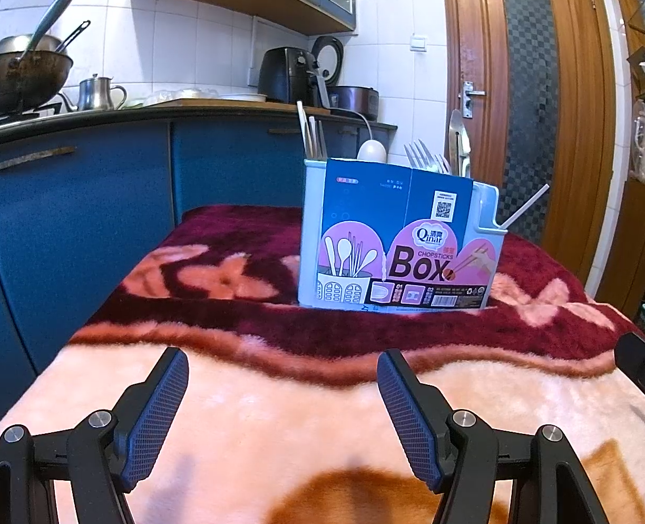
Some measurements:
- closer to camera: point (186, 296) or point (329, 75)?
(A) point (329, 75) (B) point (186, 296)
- B
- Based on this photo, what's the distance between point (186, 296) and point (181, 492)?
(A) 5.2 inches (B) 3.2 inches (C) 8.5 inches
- C
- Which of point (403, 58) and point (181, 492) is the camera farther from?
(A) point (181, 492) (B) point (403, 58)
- B
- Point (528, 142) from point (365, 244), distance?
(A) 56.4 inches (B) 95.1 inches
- A
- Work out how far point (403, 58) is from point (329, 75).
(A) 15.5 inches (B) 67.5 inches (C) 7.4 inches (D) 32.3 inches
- A
